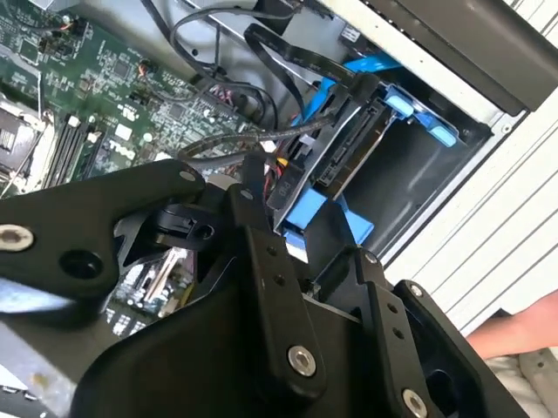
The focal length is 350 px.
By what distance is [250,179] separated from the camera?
0.422ft

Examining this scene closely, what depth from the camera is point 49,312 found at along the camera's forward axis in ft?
0.20

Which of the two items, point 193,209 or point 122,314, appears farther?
point 122,314

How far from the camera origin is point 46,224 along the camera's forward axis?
0.07 metres

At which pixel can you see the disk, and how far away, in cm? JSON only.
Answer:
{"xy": [350, 153], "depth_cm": 21.0}

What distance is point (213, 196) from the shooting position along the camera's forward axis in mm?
117

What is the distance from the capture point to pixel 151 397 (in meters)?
0.05

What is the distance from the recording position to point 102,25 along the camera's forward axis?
308mm

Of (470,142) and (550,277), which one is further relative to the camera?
(550,277)

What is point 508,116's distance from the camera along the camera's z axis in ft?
0.59

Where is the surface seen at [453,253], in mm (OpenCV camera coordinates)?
(209, 55, 408)

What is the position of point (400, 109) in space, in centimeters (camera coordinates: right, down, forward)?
(6.7, -5.4, 18.8)

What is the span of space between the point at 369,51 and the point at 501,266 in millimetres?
357

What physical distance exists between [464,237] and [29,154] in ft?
1.57

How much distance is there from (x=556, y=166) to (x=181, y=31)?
39.9 cm

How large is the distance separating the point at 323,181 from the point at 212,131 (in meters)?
0.16

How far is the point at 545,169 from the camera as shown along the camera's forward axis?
359mm

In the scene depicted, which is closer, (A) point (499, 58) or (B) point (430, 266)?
(A) point (499, 58)
